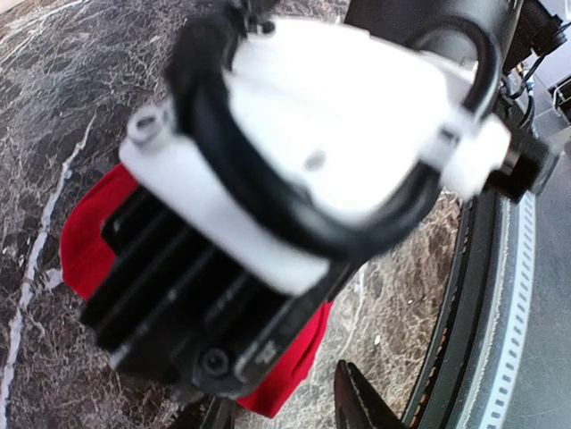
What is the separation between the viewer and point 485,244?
8.49 inches

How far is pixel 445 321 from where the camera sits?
179 mm

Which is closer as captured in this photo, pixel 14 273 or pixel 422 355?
pixel 14 273

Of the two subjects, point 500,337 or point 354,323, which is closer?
point 354,323

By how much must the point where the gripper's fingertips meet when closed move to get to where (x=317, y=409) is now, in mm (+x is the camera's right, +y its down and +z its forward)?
(18, 48, 46)

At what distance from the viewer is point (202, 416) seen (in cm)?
5.9

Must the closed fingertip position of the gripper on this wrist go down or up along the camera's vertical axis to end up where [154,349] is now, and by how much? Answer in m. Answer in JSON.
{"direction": "up", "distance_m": 0.035}

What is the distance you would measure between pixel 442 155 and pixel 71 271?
131mm

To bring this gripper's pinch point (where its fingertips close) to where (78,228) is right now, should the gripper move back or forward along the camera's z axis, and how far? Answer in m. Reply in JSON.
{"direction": "forward", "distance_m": 0.017}

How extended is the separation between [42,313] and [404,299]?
19.8cm

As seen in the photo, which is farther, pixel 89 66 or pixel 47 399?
pixel 89 66

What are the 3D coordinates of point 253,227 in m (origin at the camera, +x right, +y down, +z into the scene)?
(-0.003, 0.001, 0.033)

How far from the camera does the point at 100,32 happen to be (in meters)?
0.158

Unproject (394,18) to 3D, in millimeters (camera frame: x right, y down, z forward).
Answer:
(30, -51, 65)

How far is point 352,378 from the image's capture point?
0.075m

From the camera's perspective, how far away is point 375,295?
0.167 m

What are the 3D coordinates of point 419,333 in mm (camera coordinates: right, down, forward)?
(89, 74, 170)

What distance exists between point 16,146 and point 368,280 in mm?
213

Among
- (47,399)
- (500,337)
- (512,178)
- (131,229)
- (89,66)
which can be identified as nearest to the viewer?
(131,229)

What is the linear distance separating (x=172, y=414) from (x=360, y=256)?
0.133m

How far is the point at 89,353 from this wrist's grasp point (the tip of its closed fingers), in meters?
0.090

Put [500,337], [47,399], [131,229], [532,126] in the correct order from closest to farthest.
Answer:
[131,229]
[47,399]
[500,337]
[532,126]

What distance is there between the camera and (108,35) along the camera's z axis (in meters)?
0.159

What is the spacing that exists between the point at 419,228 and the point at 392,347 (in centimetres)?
8.1

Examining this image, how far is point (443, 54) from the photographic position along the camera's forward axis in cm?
5.9

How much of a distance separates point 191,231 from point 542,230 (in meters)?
0.381

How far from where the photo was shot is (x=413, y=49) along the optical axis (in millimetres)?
59
